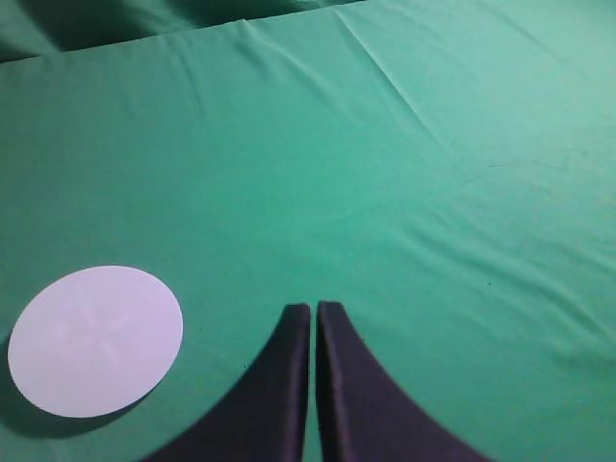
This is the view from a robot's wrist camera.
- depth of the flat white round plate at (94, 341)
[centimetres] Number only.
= 35.0
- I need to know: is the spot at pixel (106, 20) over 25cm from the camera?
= Yes
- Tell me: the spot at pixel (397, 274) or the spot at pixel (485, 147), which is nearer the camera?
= spot at pixel (397, 274)
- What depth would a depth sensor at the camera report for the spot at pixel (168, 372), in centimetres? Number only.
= 34.5
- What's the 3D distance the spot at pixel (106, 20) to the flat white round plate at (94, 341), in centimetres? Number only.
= 43.5
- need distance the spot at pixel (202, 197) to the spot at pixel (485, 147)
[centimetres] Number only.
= 29.6
